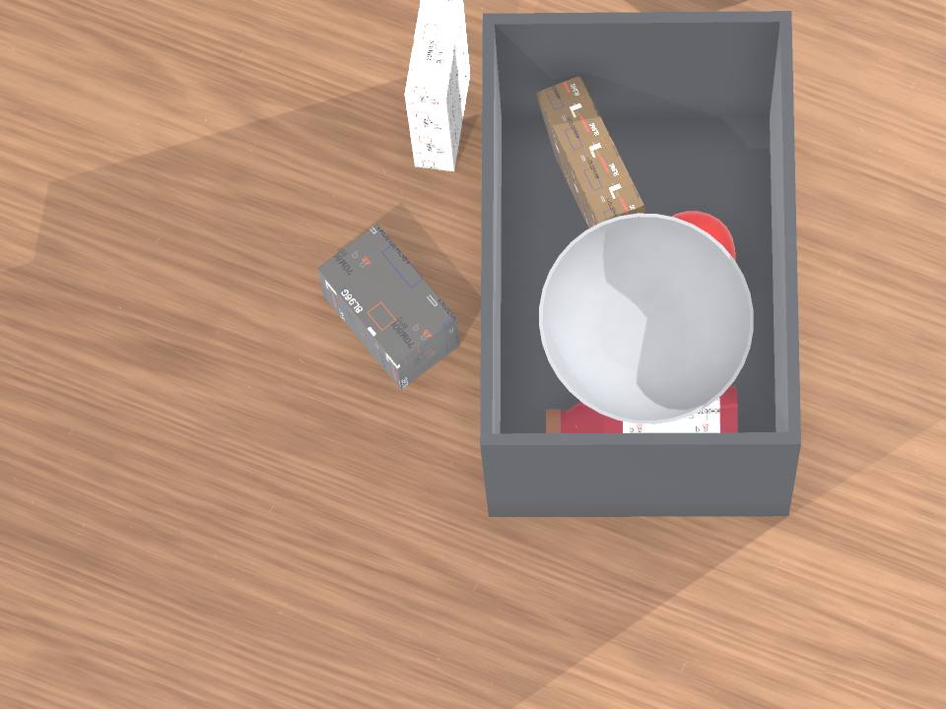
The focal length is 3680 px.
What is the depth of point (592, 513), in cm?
318.5
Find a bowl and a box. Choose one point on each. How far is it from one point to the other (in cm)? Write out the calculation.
Bowl: pixel (645, 318), depth ≈ 308.8 cm
Box: pixel (438, 84), depth ≈ 313.8 cm
Offset in the image plane ≈ 26.6 cm
Depth offset = 313.8 - 308.8 = 5.0 cm
Total distance = sqrt(offset in the image plane^2 + depth offset^2) = sqrt(26.6^2 + 5.0^2) = 27.1 cm
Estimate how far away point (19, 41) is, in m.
3.353
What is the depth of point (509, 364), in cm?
323.8
